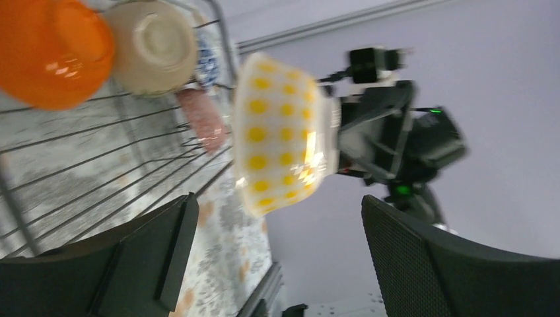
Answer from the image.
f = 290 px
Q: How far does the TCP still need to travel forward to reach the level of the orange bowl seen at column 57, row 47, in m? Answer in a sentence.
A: Counting only the direction the gripper points, the orange bowl seen at column 57, row 47 is ahead of the jaw tips by 0.133 m.
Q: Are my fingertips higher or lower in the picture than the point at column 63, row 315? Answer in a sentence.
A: The fingertips are higher in the picture.
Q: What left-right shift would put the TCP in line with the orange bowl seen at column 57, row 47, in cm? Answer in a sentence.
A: Lining my fingers up with the orange bowl seen at column 57, row 47 takes a sideways move of 17.8 cm left.
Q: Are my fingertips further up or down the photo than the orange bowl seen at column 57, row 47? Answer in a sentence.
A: The fingertips are further down in the photo.
